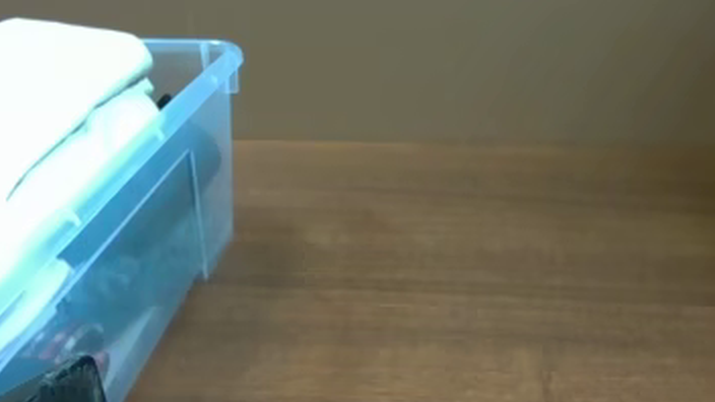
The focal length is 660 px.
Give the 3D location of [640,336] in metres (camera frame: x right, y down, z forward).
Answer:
(0.170, 0.081, 0.383)

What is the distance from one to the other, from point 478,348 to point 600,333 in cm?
7.5

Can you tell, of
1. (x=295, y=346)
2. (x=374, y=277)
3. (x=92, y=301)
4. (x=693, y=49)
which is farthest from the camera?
(x=693, y=49)

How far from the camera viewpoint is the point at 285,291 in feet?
1.454

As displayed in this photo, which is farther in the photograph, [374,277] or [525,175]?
[525,175]

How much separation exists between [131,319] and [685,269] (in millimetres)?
353

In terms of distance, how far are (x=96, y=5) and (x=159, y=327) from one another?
0.331 meters

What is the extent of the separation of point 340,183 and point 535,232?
6.78 inches

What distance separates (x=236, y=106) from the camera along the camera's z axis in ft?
2.079

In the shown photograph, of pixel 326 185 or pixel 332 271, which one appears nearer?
pixel 332 271

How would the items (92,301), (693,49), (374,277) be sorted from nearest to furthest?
(92,301)
(374,277)
(693,49)

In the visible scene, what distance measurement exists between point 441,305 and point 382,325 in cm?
4.1

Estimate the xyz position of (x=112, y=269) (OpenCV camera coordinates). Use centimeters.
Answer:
(-11.4, 3.1, 33.1)

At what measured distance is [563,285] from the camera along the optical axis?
0.430 m

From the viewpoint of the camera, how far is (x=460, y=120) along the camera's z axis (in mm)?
614

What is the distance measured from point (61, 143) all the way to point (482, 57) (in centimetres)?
36.0

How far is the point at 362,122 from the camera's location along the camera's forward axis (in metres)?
0.627

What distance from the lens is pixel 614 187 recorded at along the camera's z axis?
1.778 ft

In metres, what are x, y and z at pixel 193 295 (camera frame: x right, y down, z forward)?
(-0.103, 0.060, 0.445)

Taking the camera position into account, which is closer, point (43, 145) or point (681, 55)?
point (43, 145)

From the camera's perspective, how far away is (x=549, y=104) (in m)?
0.595

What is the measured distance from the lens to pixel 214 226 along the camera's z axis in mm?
465

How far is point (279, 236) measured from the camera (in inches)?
19.74
